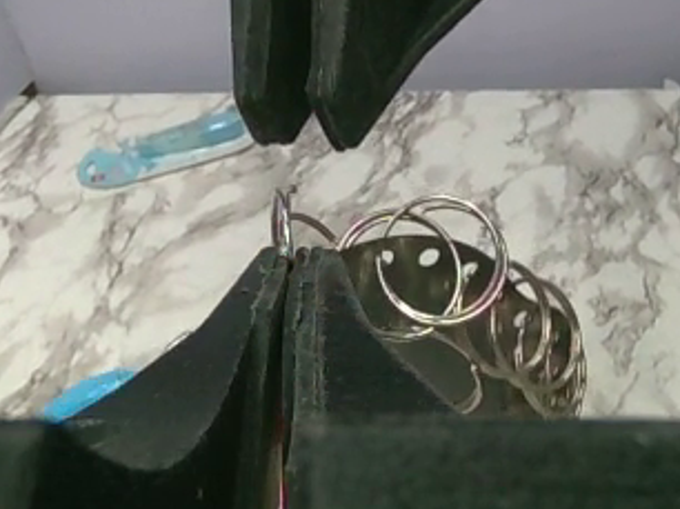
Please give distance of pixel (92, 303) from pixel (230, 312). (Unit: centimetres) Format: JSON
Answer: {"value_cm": 54.8}
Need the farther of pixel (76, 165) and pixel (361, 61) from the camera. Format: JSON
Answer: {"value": "pixel (76, 165)"}
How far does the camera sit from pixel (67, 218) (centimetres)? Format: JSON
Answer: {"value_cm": 72.4}
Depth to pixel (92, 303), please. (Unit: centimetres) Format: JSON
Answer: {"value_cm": 63.5}
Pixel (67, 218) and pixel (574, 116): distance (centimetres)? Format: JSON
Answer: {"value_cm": 43.3}
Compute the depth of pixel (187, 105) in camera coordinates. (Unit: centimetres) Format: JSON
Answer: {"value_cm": 85.1}
